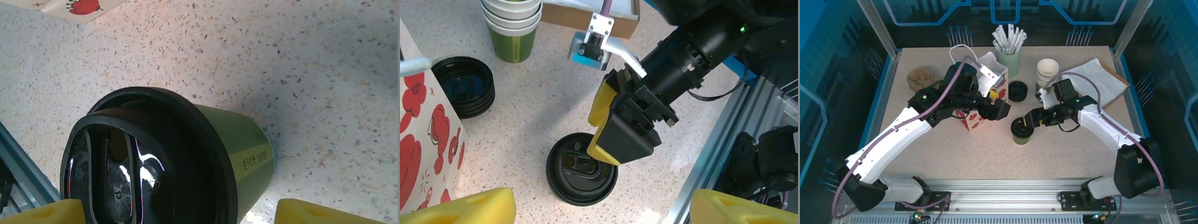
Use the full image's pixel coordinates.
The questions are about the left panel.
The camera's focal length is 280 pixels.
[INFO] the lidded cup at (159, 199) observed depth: 0.099 m
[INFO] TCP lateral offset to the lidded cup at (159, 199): 0.007 m to the left
